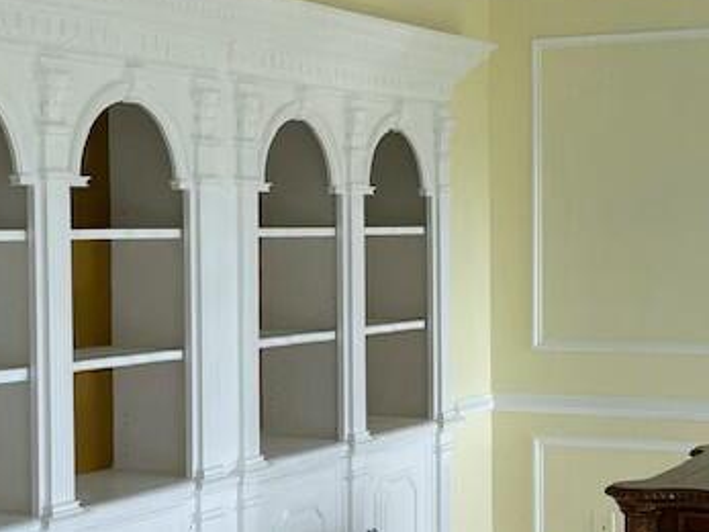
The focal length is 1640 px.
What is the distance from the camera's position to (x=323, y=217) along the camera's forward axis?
6.15 metres

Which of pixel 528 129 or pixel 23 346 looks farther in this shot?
pixel 528 129

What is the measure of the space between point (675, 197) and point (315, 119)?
5.83ft

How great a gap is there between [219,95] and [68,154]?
2.57 ft

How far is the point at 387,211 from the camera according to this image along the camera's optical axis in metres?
6.86

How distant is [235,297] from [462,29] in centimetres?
209

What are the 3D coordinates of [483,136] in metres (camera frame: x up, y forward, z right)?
(0.56, 7.11, 0.56)

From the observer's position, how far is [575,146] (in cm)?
699

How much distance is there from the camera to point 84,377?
5.36m

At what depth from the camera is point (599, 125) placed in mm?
6935

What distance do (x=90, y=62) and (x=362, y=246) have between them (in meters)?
1.69

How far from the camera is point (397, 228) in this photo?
6.60 meters

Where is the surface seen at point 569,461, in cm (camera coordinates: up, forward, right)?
(-84, 703, 93)

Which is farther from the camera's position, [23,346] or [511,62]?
[511,62]

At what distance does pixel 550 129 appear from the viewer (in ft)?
23.1

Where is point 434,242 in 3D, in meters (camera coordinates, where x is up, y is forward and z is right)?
(0.10, 6.64, 0.32)

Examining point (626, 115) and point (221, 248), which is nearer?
point (221, 248)

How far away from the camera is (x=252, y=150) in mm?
5418

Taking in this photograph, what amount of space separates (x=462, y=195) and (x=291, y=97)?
1490 millimetres

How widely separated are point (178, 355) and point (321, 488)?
3.23ft

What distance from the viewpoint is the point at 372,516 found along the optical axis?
6218 millimetres
